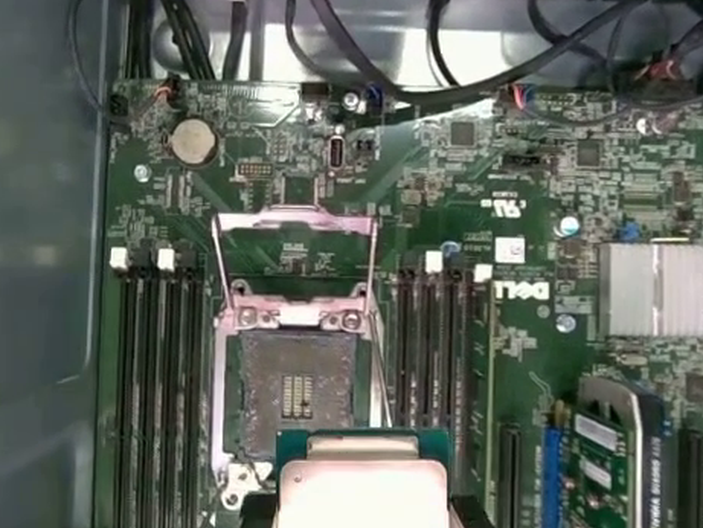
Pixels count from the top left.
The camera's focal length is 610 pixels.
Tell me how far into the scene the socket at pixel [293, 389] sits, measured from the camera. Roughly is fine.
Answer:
~0.27 m
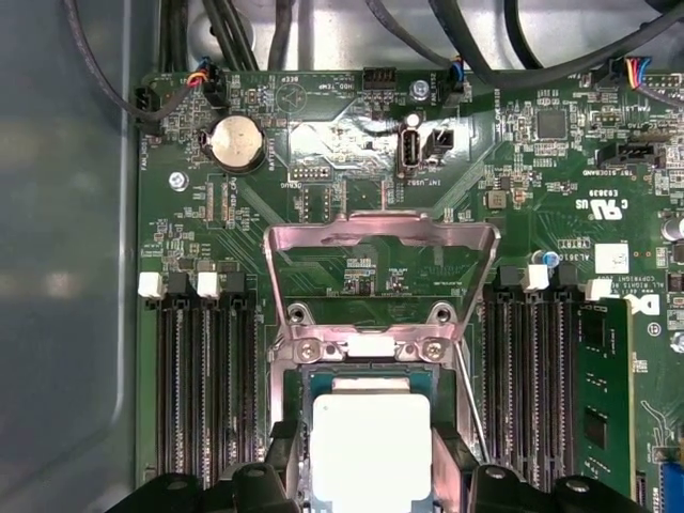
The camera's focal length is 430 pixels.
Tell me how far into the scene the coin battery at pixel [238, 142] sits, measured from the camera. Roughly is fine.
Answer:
~0.16 m
